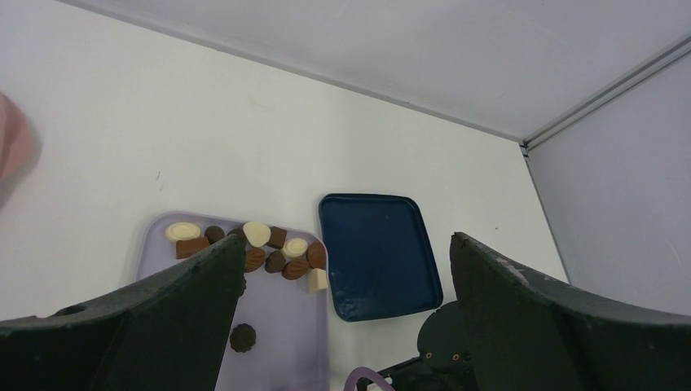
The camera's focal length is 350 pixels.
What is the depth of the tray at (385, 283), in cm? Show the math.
Actual size ≈ 18.8 cm
Edge pixels: (372, 195), (390, 317)
Size in pixels = √((390 - 372)² + (317 - 195)²) = 123 px
Depth = focal length · actual size / size in pixels = 350 · 18.8 / 123 = 53.5 cm
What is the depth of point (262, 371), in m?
0.387
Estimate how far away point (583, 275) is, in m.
0.784
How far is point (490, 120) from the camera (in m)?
0.840
